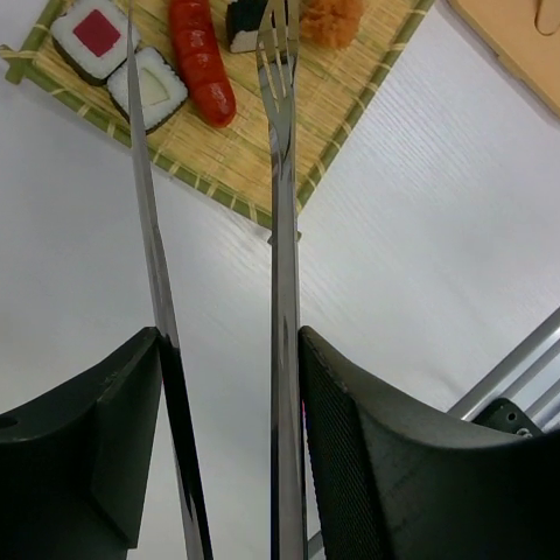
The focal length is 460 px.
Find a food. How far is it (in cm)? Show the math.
Position in the image: (190, 23)
Opposite edges: (179, 68), (220, 57)
Span in the image = √((220 - 179)² + (68 - 57)²) = 42 px
Real span ≈ 2.6 cm
Distance = focal length × real span / span in the image = 460 × 2.6 / 42 = 28.5 cm
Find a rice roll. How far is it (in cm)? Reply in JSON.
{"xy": [162, 88], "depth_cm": 28.5}
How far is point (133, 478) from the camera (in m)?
0.109
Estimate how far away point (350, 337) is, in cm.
36.3
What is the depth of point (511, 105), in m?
0.337
